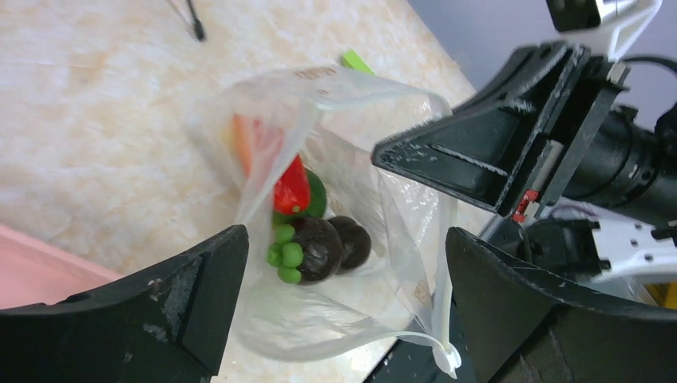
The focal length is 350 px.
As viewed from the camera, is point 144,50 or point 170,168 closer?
point 170,168

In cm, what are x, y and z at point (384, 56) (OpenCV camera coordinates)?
(6.7, -22.6, 57.5)

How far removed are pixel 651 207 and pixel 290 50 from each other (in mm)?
441

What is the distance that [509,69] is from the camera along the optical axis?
213mm

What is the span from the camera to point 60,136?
1.087ft

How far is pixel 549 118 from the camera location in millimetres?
189

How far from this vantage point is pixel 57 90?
343mm

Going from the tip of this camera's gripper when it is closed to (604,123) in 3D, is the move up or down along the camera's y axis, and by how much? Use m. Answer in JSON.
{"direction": "up", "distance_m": 0.059}

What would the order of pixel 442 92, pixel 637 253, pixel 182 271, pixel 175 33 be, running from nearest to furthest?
pixel 182 271 < pixel 637 253 < pixel 175 33 < pixel 442 92

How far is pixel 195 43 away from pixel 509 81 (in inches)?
15.07

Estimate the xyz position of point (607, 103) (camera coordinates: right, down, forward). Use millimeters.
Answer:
(137, -46, 177)

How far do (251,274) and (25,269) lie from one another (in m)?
0.185

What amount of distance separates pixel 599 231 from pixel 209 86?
0.487 m

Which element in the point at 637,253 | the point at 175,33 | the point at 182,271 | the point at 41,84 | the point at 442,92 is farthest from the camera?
the point at 442,92

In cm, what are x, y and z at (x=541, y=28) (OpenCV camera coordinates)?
(33.7, -27.8, 58.1)

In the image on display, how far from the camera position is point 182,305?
0.091 m

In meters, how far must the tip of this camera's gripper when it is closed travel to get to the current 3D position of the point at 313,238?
0.147

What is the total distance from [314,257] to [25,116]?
1.009ft

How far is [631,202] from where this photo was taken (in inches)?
8.32

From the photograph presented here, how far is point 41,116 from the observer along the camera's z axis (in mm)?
329

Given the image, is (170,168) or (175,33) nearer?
(170,168)

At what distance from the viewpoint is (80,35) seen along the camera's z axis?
0.370 m

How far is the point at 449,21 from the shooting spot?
2.228 feet

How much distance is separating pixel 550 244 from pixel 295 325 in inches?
12.00

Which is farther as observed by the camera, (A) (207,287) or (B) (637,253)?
(B) (637,253)

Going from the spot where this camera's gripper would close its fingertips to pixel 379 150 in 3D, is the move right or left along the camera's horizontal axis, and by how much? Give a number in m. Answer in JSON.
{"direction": "right", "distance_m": 0.021}

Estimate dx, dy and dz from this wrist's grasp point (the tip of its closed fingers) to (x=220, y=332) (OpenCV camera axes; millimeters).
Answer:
(-43, 29, -31)
